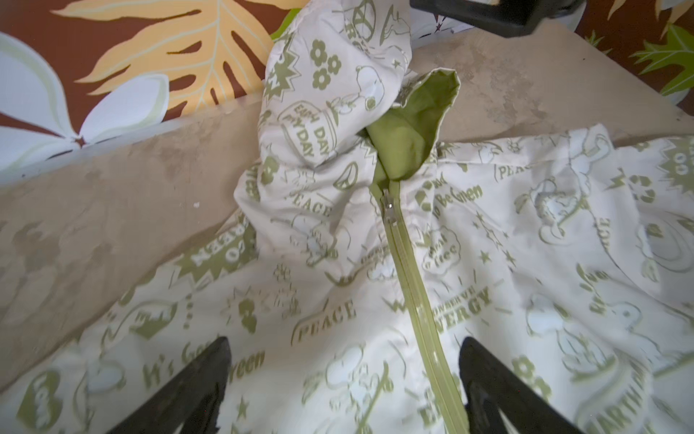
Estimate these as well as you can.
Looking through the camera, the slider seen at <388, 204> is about 8 inches away.
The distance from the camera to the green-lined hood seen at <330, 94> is 8 inches.
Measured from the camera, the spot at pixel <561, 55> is 14 inches away.
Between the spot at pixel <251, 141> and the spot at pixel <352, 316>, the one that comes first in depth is the spot at pixel <352, 316>.
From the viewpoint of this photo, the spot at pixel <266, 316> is 7 inches away.
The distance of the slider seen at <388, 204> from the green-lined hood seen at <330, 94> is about 4 inches.
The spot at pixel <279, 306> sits 7 inches from the camera.
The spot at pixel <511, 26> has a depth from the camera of 6 inches.
